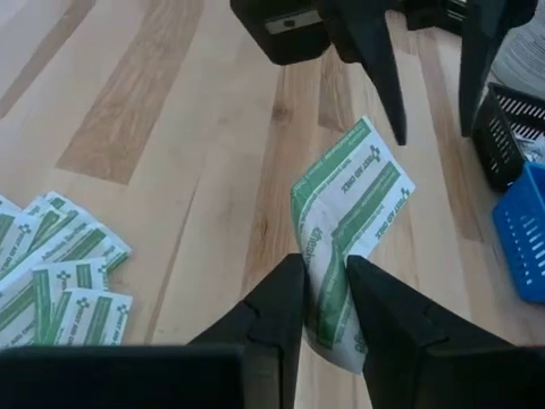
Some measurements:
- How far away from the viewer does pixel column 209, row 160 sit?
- 283mm.
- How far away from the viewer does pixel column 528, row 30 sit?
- 459mm.
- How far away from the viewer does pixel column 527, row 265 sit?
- 284mm.
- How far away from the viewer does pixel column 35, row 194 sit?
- 232mm.
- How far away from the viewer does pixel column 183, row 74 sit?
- 329mm.
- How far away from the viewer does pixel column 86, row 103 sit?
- 281mm.
